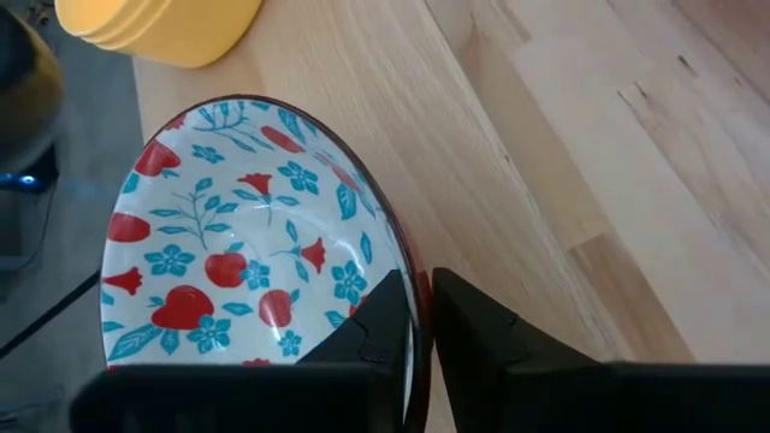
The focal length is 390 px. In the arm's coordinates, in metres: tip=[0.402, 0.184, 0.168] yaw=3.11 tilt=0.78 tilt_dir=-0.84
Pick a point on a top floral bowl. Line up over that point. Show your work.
Top floral bowl: at (255, 238)
Spot straight below the gripper: (558, 290)
Offset right in the image ~ -0.074 m
Offset up in the image ~ 0.020 m
Image right, in the arm's axes = (cos(yaw), sin(yaw)) = (cos(3.11), sin(3.11)) = (-1.000, 0.032)
Image up, in the arm's axes = (-sin(yaw), cos(yaw)) = (-0.032, -1.000)
Move = offset right * image right + offset up * image up = -0.074 * (-1.000, 0.032) + 0.020 * (-0.032, -1.000) = (0.073, -0.022) m
New position = tip + move = (0.402, 0.184) + (0.073, -0.022) = (0.475, 0.162) m
Length of the move = sqrt(0.073**2 + (-0.022)**2) = 0.076 m
Lined up before moving (within 0.02 m)? 0.076 >= 0.02, so no
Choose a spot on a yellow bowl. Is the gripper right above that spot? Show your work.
Yellow bowl: at (194, 29)
Spot straight below the gripper: (558, 290)
Offset right in the image ~ -0.124 m
Offset up in the image ~ 0.130 m
Image right, in the arm's axes = (cos(yaw), sin(yaw)) = (cos(3.11), sin(3.11)) = (-1.000, 0.032)
Image up, in the arm's axes = (-sin(yaw), cos(yaw)) = (-0.032, -1.000)
Move = offset right * image right + offset up * image up = -0.124 * (-1.000, 0.032) + 0.130 * (-0.032, -1.000) = (0.120, -0.134) m
New position = tip + move = (0.402, 0.184) + (0.120, -0.134) = (0.522, 0.050) m
Length of the move = sqrt(0.120**2 + (-0.134)**2) = 0.180 m
Lined up (within 0.02 m)? 0.180 >= 0.02, so no
